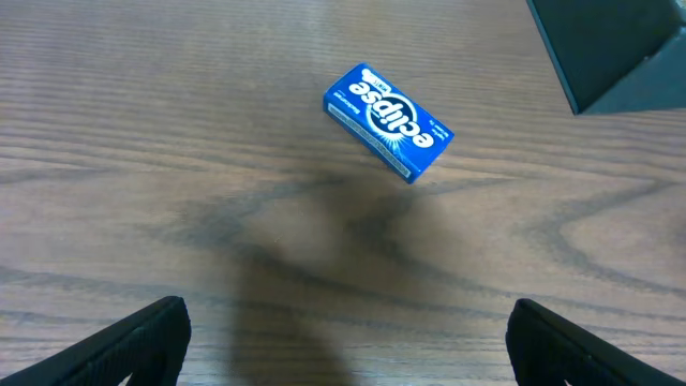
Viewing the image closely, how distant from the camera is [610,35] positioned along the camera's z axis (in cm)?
21.6

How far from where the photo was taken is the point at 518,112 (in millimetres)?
246

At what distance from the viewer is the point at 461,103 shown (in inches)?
9.63

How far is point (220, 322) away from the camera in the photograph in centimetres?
18.4

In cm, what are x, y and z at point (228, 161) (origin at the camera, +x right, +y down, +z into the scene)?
(-7.3, -2.0, 21.7)

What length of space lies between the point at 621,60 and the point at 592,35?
0.097ft

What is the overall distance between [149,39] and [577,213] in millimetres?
314

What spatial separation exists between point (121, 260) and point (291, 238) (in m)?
0.094

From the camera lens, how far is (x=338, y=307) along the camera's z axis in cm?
19.1

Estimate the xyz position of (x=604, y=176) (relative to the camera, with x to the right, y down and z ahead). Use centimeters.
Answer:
(17.3, -1.2, 23.2)

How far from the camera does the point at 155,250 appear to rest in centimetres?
19.5

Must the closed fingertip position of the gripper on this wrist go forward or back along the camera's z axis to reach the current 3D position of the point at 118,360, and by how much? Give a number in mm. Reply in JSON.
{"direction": "back", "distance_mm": 25}

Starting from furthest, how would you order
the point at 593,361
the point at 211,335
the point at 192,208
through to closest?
the point at 192,208 → the point at 211,335 → the point at 593,361

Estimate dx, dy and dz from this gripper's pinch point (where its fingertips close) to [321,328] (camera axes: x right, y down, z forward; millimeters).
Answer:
(-12, 39, 91)

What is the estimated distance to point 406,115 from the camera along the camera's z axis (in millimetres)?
212

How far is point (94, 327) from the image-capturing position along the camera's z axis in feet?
0.586

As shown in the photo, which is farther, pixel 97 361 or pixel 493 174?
pixel 493 174

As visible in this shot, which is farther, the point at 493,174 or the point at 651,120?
the point at 651,120

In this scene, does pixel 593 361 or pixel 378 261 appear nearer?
pixel 593 361

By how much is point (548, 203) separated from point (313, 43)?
7.70 inches

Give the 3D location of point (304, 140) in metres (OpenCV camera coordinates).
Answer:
(-0.027, -0.034, 0.226)

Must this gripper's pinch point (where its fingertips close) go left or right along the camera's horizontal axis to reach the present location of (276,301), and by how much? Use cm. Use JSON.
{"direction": "left", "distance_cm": 3.7}

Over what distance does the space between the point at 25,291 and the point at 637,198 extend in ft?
1.207

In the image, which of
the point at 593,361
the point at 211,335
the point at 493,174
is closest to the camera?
the point at 593,361

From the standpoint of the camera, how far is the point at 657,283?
0.207 meters

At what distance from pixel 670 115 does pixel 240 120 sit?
1.012 feet

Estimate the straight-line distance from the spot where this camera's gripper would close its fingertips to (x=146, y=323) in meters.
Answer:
0.048
